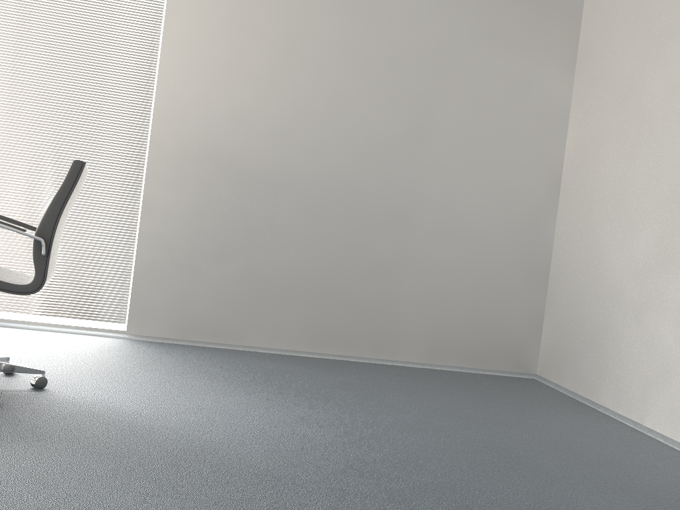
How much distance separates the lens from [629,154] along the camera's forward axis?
12.4 ft

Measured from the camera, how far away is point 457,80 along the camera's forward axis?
14.6ft

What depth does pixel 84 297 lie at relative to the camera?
13.7 ft

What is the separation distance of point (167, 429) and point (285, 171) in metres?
2.34

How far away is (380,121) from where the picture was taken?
4.37 meters

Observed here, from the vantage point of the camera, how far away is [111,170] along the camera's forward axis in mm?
4174

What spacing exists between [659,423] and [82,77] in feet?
14.0

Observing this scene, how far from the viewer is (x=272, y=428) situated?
100.0 inches

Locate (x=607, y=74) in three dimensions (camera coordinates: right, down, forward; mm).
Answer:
(1875, -1269, 4131)

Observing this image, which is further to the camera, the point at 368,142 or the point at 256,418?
the point at 368,142

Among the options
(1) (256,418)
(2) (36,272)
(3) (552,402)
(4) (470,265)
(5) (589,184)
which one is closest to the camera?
(2) (36,272)

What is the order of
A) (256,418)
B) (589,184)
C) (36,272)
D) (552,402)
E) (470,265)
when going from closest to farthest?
1. (36,272)
2. (256,418)
3. (552,402)
4. (589,184)
5. (470,265)

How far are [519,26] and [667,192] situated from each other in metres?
1.87

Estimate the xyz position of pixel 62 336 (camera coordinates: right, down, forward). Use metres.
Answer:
(-1.86, 0.54, 3.94)

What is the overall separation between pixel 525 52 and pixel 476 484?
348 centimetres

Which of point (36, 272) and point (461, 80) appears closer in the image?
point (36, 272)

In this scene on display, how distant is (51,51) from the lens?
4104 mm

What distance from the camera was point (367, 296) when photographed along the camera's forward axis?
4386mm

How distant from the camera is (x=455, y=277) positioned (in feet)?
14.7

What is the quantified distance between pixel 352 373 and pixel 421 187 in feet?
4.88

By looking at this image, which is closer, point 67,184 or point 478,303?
point 67,184

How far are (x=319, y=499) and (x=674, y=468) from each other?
70.6 inches

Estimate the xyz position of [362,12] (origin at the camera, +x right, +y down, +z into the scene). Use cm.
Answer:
(17, -179, 433)
